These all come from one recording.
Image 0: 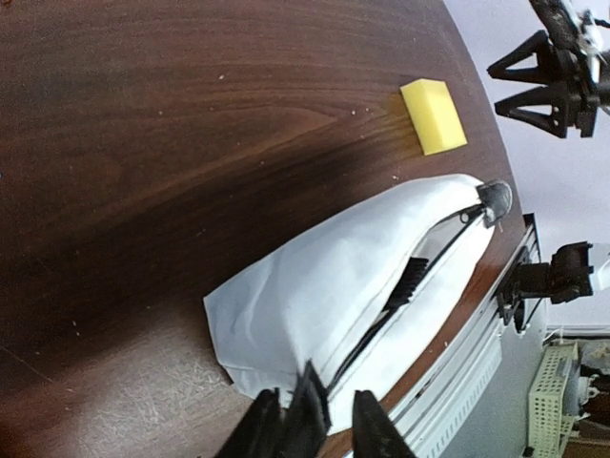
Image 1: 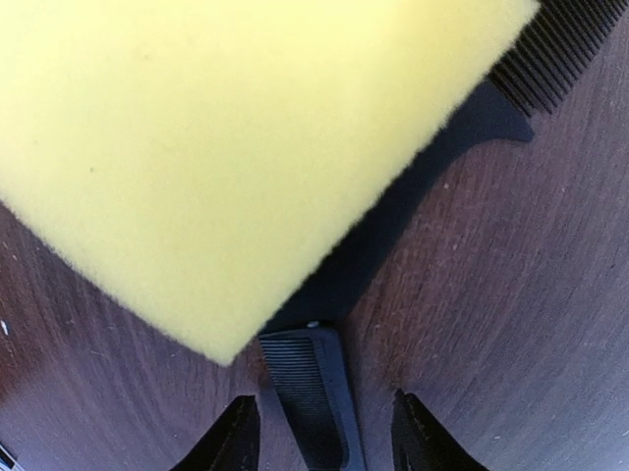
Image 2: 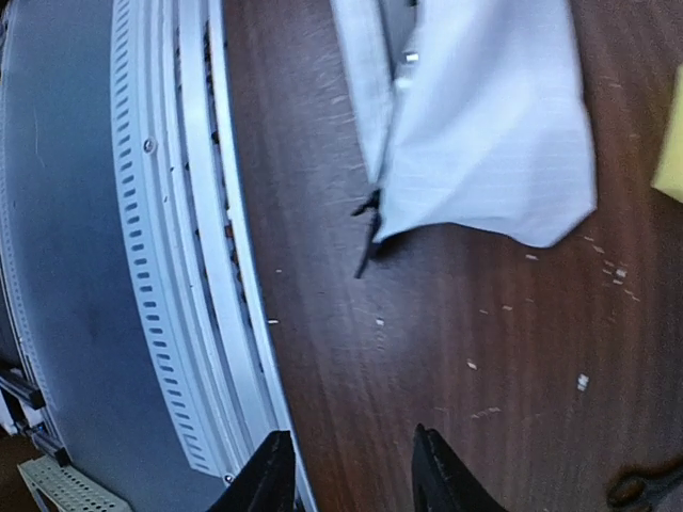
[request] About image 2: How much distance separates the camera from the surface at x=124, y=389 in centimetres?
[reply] Looking through the camera, the surface at x=124, y=389 is about 29.7 centimetres away.
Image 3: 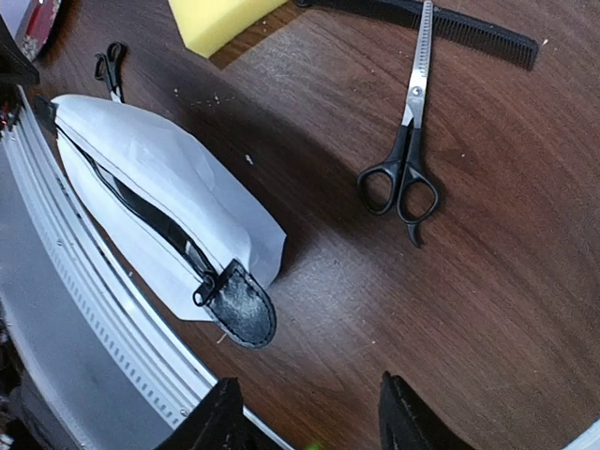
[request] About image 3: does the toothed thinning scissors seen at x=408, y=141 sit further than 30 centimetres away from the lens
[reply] no
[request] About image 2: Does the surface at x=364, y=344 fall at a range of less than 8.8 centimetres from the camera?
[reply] no
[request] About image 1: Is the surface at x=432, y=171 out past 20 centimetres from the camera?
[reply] no
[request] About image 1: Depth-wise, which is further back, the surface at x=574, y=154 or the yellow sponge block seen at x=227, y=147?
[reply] Looking at the surface at x=574, y=154 and the yellow sponge block seen at x=227, y=147, the one further back is the surface at x=574, y=154.
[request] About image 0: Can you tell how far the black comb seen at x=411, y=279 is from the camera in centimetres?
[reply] The black comb seen at x=411, y=279 is at a depth of 15.6 centimetres.
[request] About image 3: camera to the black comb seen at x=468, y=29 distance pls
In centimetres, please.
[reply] The camera is separated from the black comb seen at x=468, y=29 by 16.5 centimetres.
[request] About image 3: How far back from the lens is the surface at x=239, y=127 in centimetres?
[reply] Measured from the camera, the surface at x=239, y=127 is 23.3 centimetres away.
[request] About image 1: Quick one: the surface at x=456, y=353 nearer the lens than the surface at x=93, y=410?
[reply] yes
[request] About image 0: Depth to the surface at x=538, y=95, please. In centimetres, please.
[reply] From the lens, the surface at x=538, y=95 is about 21.9 centimetres away.
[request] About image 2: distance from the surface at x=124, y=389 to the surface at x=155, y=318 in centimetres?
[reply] The distance from the surface at x=124, y=389 to the surface at x=155, y=318 is 11.7 centimetres.
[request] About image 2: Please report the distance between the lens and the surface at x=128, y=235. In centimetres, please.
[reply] The surface at x=128, y=235 sits 25.5 centimetres from the camera.
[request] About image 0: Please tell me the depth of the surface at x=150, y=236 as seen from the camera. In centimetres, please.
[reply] The camera is separated from the surface at x=150, y=236 by 16.8 centimetres.
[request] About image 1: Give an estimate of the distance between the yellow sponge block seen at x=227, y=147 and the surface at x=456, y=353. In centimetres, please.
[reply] The vector from the yellow sponge block seen at x=227, y=147 to the surface at x=456, y=353 has a length of 8.6 centimetres.
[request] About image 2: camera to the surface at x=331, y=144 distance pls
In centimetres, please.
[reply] The surface at x=331, y=144 has a depth from the camera of 18.8 centimetres.
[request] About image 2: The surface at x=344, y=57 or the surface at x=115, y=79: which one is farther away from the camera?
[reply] Of the two, the surface at x=344, y=57 and the surface at x=115, y=79, the farther is the surface at x=115, y=79.
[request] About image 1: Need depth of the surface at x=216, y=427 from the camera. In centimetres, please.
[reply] The camera sees the surface at x=216, y=427 at a depth of 7.1 centimetres.
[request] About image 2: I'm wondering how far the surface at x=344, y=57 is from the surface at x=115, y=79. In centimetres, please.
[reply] The straight-line distance between the surface at x=115, y=79 and the surface at x=344, y=57 is 21.1 centimetres.
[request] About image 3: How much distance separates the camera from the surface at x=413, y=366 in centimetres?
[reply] The range from the camera to the surface at x=413, y=366 is 20.5 centimetres.
